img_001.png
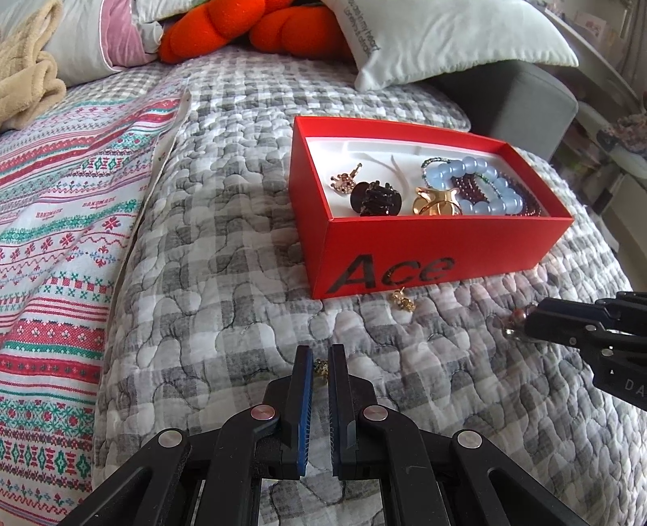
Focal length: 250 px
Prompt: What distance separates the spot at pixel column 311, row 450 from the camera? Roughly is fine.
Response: The depth is 108 mm.

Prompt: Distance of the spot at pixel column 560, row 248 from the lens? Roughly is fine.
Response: I'd say 219 mm.

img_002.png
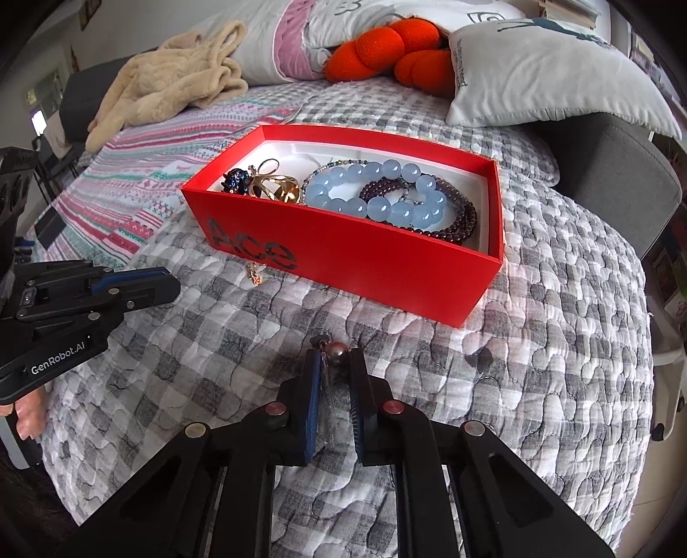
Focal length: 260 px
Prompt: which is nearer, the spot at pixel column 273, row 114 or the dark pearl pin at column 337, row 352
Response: The dark pearl pin at column 337, row 352 is in front.

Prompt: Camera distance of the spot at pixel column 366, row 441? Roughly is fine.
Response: Maybe 68 mm.

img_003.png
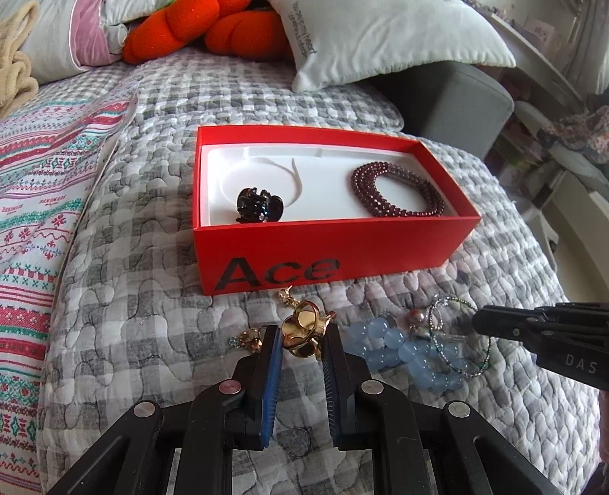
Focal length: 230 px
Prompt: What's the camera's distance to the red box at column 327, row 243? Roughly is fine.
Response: The depth is 143 mm.

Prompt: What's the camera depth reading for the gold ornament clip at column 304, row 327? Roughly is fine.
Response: Maybe 119 mm.

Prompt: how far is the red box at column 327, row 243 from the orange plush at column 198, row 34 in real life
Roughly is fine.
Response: 649 mm or so.

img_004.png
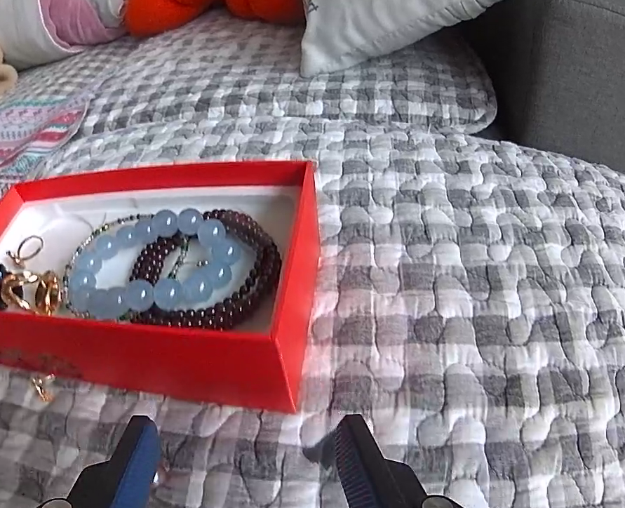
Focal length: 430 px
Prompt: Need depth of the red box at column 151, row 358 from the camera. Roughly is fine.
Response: The red box at column 151, row 358 sits about 148 mm away.

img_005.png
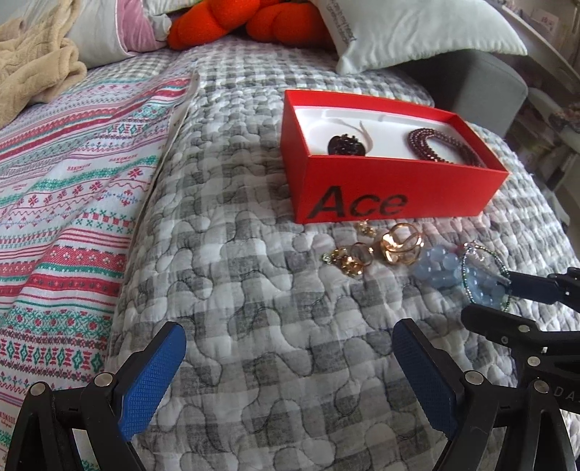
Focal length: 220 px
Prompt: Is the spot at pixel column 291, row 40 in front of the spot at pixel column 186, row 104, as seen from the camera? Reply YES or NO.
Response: NO

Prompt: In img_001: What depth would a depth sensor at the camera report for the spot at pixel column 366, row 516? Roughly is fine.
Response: Looks like 91 mm.

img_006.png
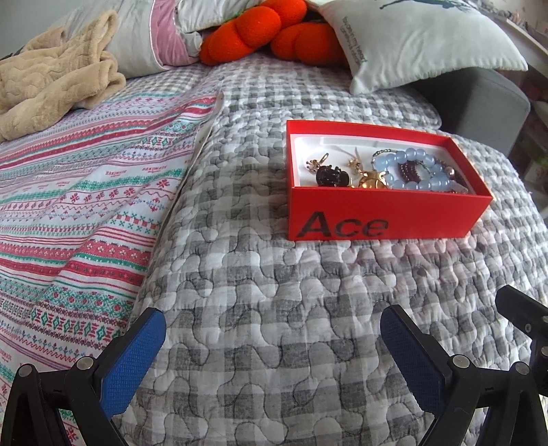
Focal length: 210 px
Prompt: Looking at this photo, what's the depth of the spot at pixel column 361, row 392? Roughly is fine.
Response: 127 mm or so.

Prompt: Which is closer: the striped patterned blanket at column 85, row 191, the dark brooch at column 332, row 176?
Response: That's the dark brooch.

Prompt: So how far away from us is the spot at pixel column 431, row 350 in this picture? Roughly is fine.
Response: It's about 68 mm away.

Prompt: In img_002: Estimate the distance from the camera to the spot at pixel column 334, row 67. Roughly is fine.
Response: Close to 511 mm.

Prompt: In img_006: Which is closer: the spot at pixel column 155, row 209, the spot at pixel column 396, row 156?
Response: Going with the spot at pixel column 396, row 156.

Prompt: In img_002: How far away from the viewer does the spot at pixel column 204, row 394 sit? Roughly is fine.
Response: Roughly 121 mm.

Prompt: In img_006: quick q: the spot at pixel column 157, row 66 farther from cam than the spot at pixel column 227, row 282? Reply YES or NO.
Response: YES

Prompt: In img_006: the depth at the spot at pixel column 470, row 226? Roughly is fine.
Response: Somewhere near 186 mm.

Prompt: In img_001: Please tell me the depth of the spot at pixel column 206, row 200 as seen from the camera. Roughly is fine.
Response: Its depth is about 192 mm.

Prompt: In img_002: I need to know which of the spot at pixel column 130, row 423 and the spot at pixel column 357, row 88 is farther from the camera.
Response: It would be the spot at pixel column 357, row 88.

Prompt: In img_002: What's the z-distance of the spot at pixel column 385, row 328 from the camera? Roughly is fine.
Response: About 139 mm from the camera.

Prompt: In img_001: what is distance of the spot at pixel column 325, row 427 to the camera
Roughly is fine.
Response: That's 115 mm.

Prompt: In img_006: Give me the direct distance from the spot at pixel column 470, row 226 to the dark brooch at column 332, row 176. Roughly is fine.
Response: Best guess: 149 mm.

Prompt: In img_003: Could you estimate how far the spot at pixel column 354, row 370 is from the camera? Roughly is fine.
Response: Its depth is about 88 mm.

